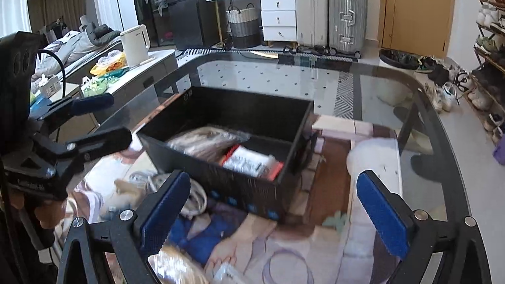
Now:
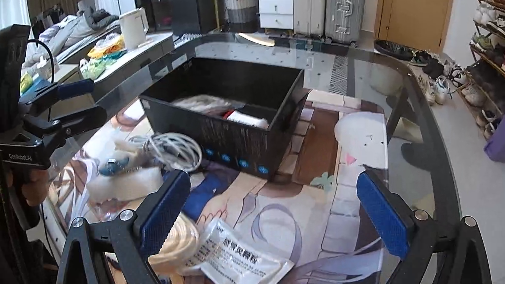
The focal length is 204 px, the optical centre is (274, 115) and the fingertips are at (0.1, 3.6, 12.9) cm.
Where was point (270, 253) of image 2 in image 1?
out of view
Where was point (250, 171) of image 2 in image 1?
[258, 213]
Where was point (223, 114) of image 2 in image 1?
[228, 149]
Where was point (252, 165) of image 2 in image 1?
[260, 209]
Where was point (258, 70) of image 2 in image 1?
[265, 102]
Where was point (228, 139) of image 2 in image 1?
[234, 185]
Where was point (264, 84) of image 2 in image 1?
[271, 116]
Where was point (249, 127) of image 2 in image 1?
[256, 179]
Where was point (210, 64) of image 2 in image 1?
[212, 93]
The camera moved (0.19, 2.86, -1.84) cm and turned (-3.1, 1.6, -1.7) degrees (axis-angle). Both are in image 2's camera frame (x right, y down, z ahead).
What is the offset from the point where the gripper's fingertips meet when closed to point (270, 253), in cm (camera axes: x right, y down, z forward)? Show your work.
In image 1: out of view, so can't triangulate
Estimated depth ≈ 14.5 cm
Right of the camera ≈ -0.3 cm
Down from the camera ≈ 11.8 cm
From the fingertips = (right, down, depth) - fingertips = (-0.3, 11.8, 14.5) - (0.1, 3.6, 12.9) = (-0.4, 8.2, 1.6) cm
Between the fingers? no
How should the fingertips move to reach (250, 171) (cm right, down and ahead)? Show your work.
In image 1: (258, 213)
Lens distortion: too large to triangulate
Estimated depth ≈ 20.8 cm
Right of the camera = (x - centre x) * depth / focal length = (250 - 274) * 20.8 / 204 = -2.4 cm
Down from the camera = (y - centre y) * depth / focal length = (171 - 115) * 20.8 / 204 = 5.7 cm
From the fingertips = (right, down, depth) - fingertips = (-2.4, 5.7, 20.8) - (0.1, 3.6, 12.9) = (-2.5, 2.1, 7.9) cm
Between the fingers? no
